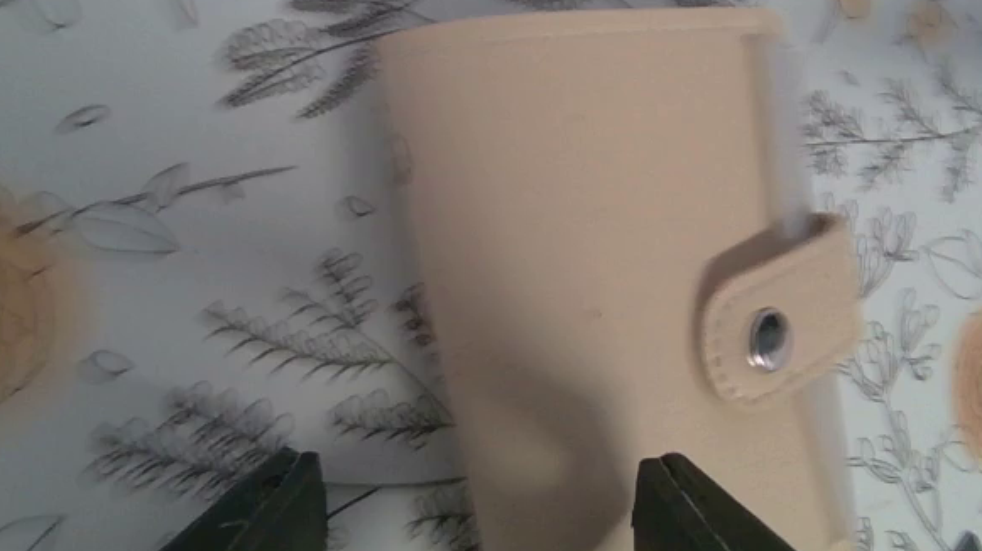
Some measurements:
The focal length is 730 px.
tool tip to the tan cover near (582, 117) along axis	2.7 centimetres
the tan cover horizontal side vs hand	right
Cam view up-or-down from the gripper's centerline for the tan cover	up
